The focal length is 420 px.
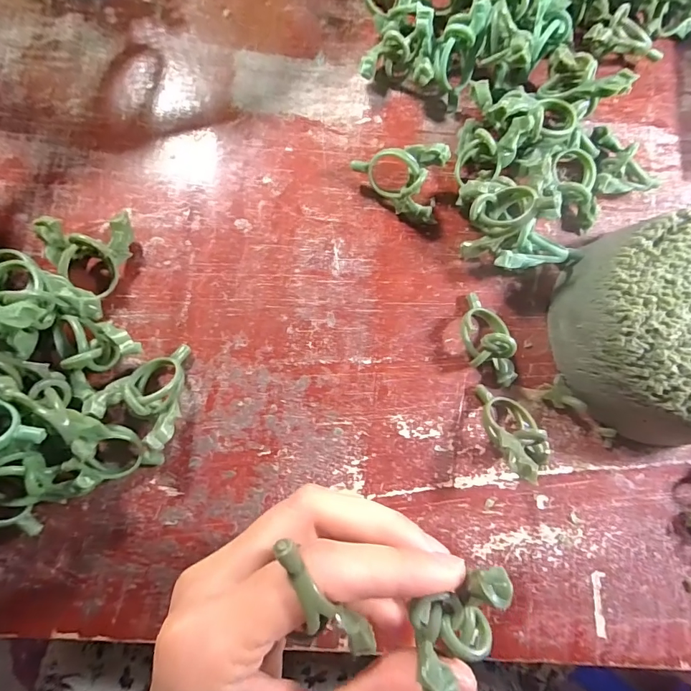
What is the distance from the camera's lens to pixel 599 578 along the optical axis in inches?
7.82

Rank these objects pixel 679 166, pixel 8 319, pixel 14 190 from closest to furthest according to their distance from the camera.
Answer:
pixel 8 319
pixel 14 190
pixel 679 166

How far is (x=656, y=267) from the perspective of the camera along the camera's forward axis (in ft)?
0.59

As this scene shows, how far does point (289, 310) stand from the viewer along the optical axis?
203 millimetres

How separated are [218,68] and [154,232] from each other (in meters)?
0.10

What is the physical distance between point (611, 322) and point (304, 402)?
14.1 centimetres

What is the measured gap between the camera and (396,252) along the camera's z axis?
21.3cm

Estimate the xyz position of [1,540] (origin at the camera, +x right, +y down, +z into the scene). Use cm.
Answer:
(-14.6, 8.3, 17.6)

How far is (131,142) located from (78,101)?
3.4 cm

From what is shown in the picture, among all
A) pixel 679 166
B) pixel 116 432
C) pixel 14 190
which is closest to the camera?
pixel 116 432

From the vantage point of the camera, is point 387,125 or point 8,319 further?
point 387,125

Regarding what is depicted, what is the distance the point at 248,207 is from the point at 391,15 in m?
0.12

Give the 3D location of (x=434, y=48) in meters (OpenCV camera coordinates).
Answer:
(0.045, -0.150, 0.210)

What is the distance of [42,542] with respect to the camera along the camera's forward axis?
0.18 metres

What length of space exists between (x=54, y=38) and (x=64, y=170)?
7.3 cm

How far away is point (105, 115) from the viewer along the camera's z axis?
0.680 feet

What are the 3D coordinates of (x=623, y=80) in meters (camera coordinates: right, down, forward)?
(0.131, -0.125, 0.195)

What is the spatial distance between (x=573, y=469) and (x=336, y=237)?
165 millimetres

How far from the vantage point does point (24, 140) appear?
0.20m

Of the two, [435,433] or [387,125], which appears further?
[387,125]

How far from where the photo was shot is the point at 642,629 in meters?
0.20

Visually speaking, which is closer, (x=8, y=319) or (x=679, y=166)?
(x=8, y=319)

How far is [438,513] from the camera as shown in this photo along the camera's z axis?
19.6cm
